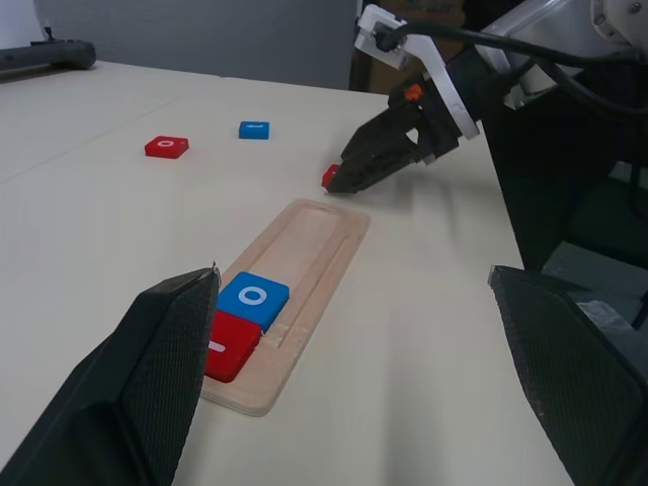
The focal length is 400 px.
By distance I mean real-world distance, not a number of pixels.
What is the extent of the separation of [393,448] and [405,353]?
53 mm

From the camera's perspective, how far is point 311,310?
0.228 meters

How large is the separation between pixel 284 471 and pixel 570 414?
4.63 inches

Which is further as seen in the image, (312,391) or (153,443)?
(312,391)

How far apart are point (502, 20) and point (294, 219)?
0.668ft

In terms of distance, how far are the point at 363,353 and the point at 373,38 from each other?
0.665ft

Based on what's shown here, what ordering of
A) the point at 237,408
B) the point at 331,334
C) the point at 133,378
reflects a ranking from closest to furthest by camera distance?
the point at 133,378 < the point at 237,408 < the point at 331,334

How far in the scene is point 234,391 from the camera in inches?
6.98

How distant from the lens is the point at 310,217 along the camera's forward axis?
0.318 m

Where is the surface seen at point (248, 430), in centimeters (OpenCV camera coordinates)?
(-3.3, 8.1, 16.9)

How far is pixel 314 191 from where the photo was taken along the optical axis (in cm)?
36.4

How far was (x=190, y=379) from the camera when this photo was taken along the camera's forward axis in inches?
3.24

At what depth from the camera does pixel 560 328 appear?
0.075 metres

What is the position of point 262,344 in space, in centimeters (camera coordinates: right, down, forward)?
(-3.1, 5.2, 19.9)

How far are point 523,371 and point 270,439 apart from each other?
11.5cm

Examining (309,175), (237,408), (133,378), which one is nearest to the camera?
(133,378)

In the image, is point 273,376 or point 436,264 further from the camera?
point 436,264

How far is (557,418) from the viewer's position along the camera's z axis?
7.6 centimetres

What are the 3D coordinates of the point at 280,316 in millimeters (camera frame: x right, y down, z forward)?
(-25, 42, 217)

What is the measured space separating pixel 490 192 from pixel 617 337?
33.8 cm

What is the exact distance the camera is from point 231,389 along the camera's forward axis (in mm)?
178

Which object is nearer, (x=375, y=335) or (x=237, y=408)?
(x=237, y=408)

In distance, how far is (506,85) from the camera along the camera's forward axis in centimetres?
28.5
